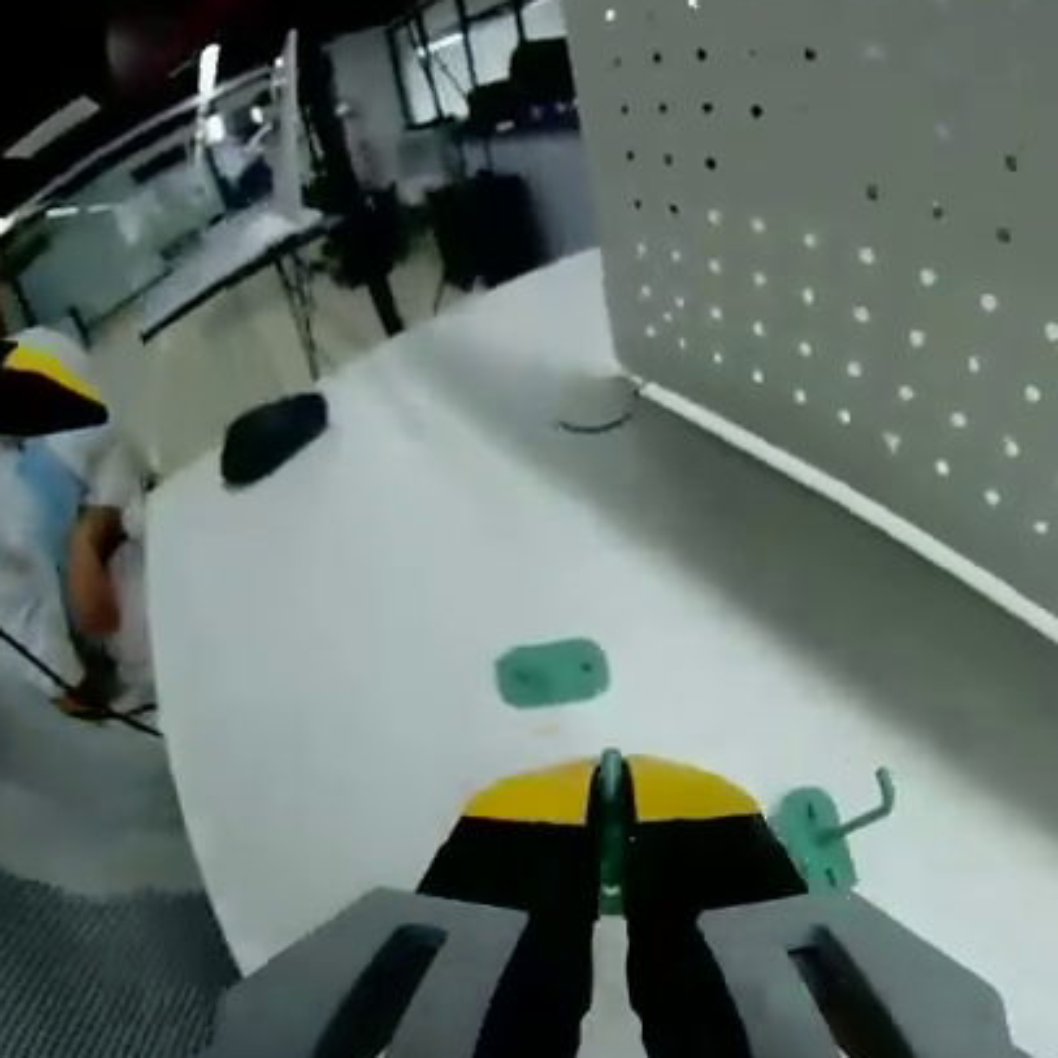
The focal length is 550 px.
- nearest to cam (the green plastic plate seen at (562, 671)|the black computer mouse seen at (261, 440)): The green plastic plate
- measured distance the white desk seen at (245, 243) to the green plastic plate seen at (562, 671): 74.8 cm
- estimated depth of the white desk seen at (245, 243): 58.0 cm
